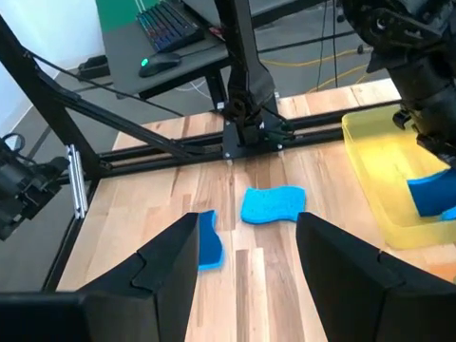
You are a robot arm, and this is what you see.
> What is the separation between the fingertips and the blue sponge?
I'd put it at 430 millimetres.
